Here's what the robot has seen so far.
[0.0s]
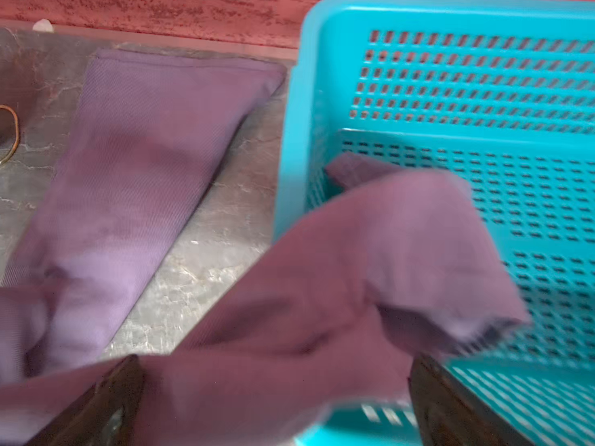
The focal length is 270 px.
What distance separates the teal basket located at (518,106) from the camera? ~25.7 cm
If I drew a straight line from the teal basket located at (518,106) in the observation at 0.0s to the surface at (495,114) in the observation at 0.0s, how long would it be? ~1.6 cm
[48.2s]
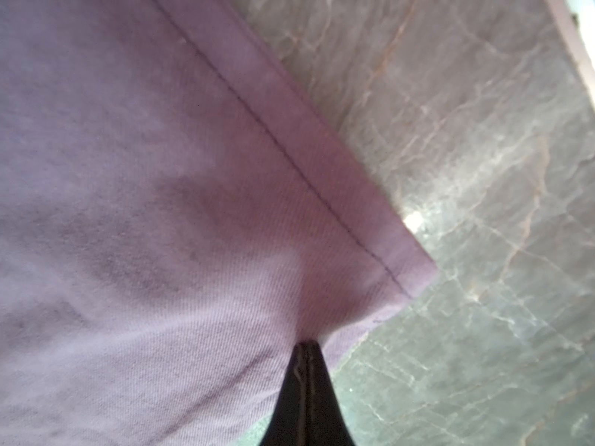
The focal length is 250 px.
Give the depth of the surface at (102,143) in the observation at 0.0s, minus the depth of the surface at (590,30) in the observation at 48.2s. 19.9 cm
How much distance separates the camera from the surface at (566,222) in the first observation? ~26.9 cm
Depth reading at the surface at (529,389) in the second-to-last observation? ~20.8 cm
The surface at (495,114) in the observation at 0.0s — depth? ~26.4 cm
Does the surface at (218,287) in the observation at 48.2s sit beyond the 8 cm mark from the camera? Yes
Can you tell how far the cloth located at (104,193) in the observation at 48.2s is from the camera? ~8.8 cm
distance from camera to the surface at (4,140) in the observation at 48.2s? ~8.2 cm
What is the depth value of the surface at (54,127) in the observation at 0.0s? ~27.2 cm
